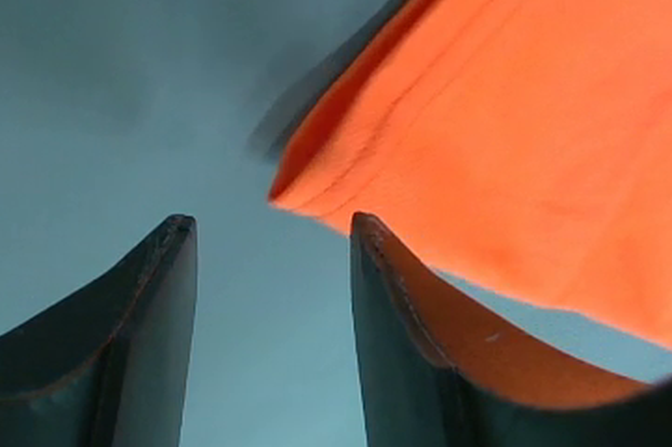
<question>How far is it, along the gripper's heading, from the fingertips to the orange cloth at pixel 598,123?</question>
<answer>3.2 centimetres</answer>
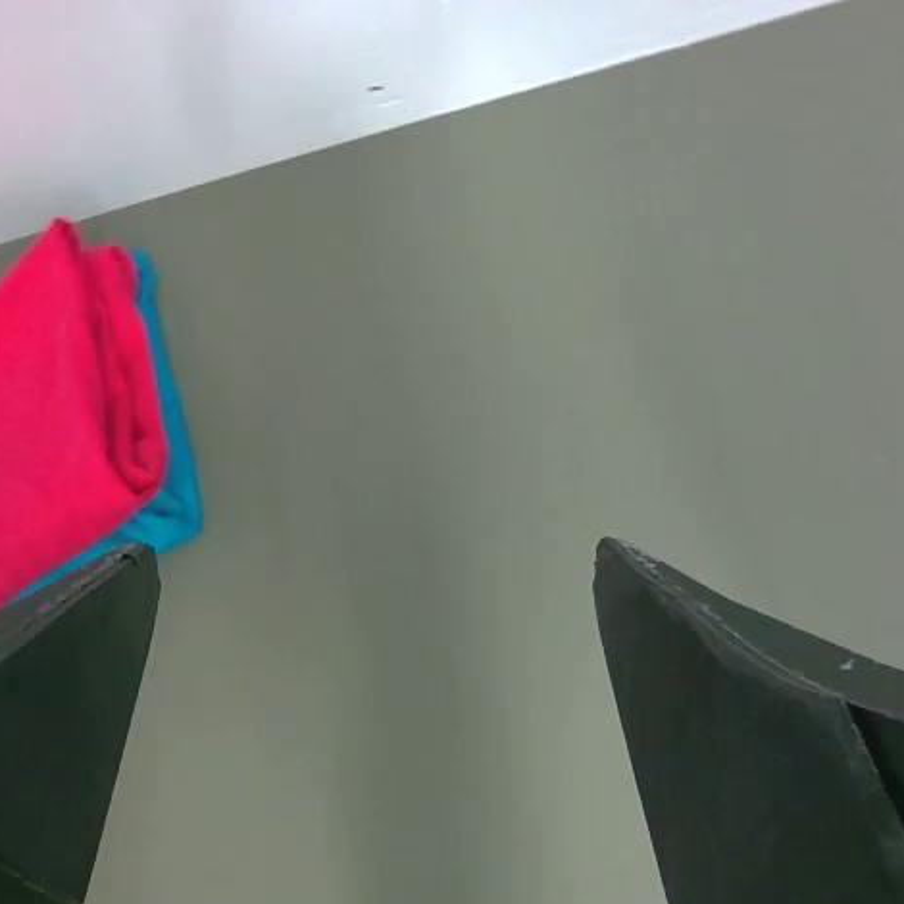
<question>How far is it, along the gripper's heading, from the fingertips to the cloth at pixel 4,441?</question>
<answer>18.2 centimetres</answer>
